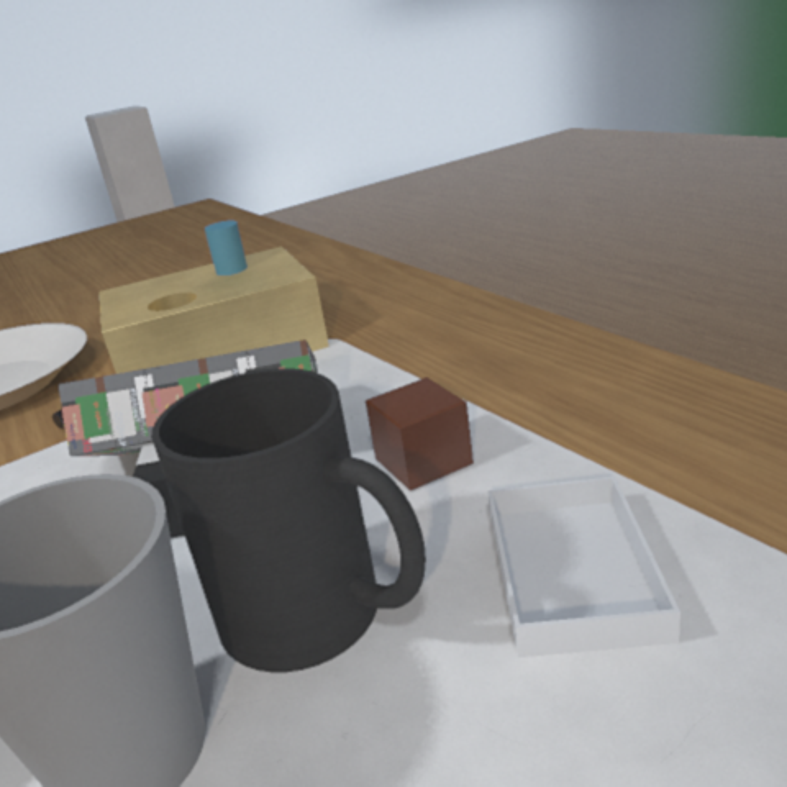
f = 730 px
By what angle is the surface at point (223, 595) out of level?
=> 90 deg
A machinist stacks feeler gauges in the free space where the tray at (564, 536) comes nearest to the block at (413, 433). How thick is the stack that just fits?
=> 4.5 centimetres
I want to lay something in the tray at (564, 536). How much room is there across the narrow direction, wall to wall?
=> 6.0 centimetres
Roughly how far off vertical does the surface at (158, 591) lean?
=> 7 deg
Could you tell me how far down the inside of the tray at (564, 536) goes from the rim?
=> 1.5 centimetres
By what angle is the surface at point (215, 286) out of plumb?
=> 90 deg
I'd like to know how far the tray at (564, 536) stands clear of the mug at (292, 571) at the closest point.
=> 4.0 centimetres
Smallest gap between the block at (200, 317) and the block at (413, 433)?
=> 18.3 centimetres
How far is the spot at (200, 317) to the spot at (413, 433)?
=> 24.3 centimetres
